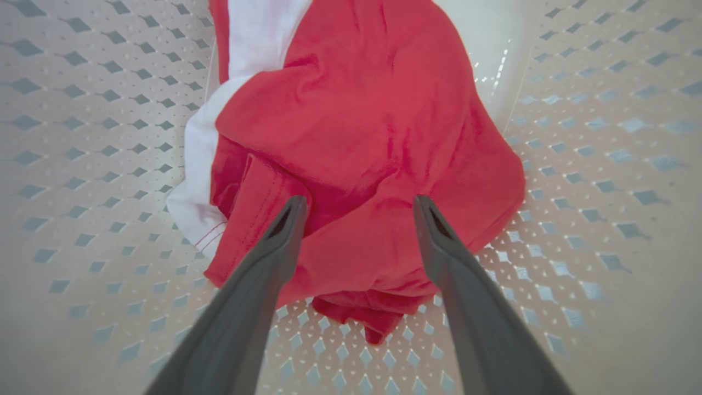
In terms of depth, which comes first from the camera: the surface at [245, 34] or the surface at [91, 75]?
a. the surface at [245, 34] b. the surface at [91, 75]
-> b. the surface at [91, 75]
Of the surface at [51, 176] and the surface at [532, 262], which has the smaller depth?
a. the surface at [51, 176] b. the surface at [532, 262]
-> a. the surface at [51, 176]
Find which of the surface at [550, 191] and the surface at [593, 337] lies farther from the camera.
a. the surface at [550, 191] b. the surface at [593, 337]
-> a. the surface at [550, 191]
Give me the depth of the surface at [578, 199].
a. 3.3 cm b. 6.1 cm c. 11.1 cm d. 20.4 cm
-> c. 11.1 cm
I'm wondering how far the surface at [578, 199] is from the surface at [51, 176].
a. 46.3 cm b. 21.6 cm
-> b. 21.6 cm
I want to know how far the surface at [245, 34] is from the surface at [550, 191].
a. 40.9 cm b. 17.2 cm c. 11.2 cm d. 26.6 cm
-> b. 17.2 cm
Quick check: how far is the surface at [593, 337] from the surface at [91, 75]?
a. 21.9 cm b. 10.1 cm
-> a. 21.9 cm
